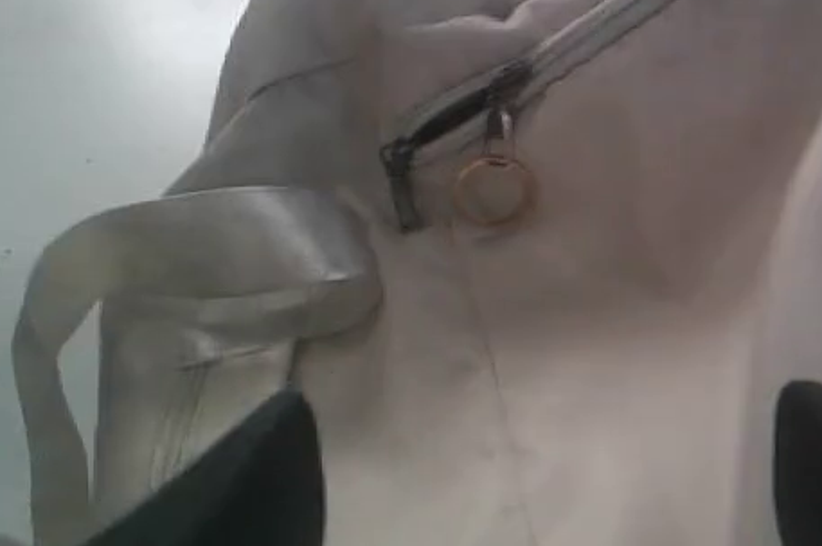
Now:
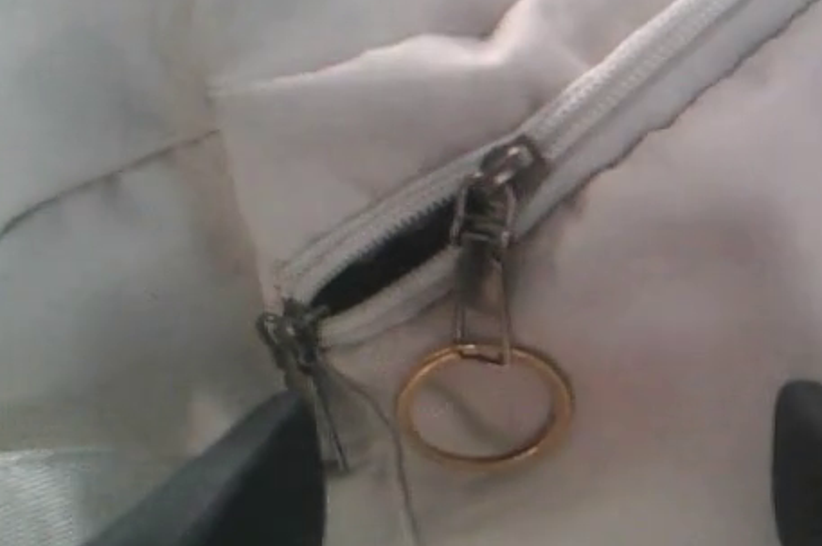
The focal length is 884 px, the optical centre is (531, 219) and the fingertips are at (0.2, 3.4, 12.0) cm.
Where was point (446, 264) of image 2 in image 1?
[482, 118]
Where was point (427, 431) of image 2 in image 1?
[465, 206]
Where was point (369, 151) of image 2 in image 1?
[450, 63]
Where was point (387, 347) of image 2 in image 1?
[446, 164]
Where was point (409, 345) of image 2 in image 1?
[458, 162]
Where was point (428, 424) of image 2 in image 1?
[466, 202]
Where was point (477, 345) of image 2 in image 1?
[496, 158]
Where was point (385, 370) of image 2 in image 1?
[445, 175]
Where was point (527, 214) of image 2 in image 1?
[522, 96]
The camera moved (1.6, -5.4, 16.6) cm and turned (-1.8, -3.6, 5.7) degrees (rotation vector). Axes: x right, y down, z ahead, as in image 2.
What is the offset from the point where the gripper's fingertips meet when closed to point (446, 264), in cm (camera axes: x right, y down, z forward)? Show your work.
Same point in image 1: (482, 118)
Lens distortion: small
With the camera's turn undone = (482, 118) rotated by (1.8, 3.6, -5.7) degrees = (526, 93)
Parallax in y = 93 - 264 = -171 px
Pixels from centre = 93 - 219 = -126 px
Depth = (focal length × move down - pixels from centre × move ahead) / parallax = (884 × (-5.4) - (-126) × 16.6) / (-171) = (-4773.6 - (-2091.6)) / (-171) = -2682 / (-171) = 15.7 cm
Right of the camera = (x - centre x) × depth / focal length = (446 - 531) × 15.7 / 884 = -1.5 cm
Down from the camera = (y - centre y) × depth / focal length = (264 - 219) × 15.7 / 884 = 0.8 cm
From the fingertips = (right, down, depth) - fingertips = (-1.5, 0.8, 15.7) - (0.2, 3.4, 12.0) = (-1.7, -2.6, 3.7) cm
Would closing now pinch that exact spot? no
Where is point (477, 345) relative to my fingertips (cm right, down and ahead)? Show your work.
Same point in image 1: (496, 158)
Lens distortion: small
With the camera's turn undone = (496, 158) rotated by (1.8, 3.6, -5.7) degrees = (544, 131)
Parallax in y = 131 - 345 = -214 px
Pixels from centre = 131 - 219 = -88 px
Depth = (focal length × move down - pixels from centre × move ahead) / parallax = (884 × (-5.4) - (-88) × 16.6) / (-214) = (-4773.6 - (-1460.8)) / (-214) = -3312.8 / (-214) = 15.5 cm
Right of the camera = (x - centre x) × depth / focal length = (477 - 531) × 15.5 / 884 = -0.9 cm
Down from the camera = (y - centre y) × depth / focal length = (345 - 219) × 15.5 / 884 = 2.2 cm
From the fingertips = (right, down, depth) - fingertips = (-0.9, 2.2, 15.5) - (0.2, 3.4, 12.0) = (-1.1, -1.2, 3.5) cm
Would closing now pinch that exact spot? no
